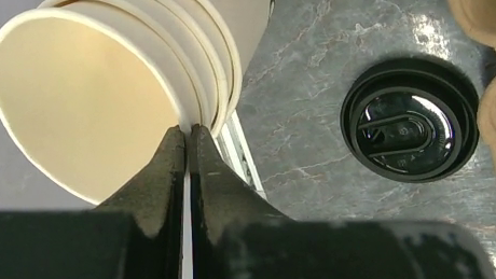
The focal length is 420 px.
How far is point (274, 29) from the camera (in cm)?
34.8
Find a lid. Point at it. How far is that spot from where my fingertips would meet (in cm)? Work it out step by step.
Where the fingertips would meet: pixel (189, 132), depth ≈ 14.9 cm
Lid: pixel (409, 128), depth ≈ 28.8 cm
Forward = object depth − fingertip depth = 28.8 − 14.9 = 13.9 cm
Right of the fingertips ≈ 14.9 cm
Down from the fingertips ≈ 1.5 cm
Straight-line distance = √(forward² + right² + down²) = √(13.9² + 14.9² + 1.5²) = 20.4 cm
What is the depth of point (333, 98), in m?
0.341
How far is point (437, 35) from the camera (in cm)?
28.7
